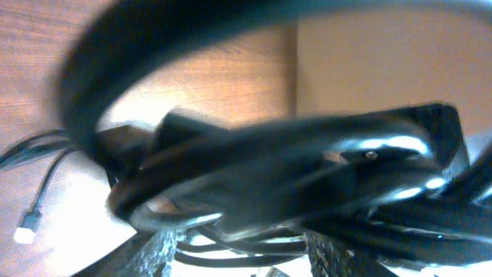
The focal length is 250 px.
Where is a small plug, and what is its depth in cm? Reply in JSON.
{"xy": [24, 234], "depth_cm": 29.6}
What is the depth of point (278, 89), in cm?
81.1
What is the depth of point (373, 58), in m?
0.796
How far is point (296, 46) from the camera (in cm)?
89.0
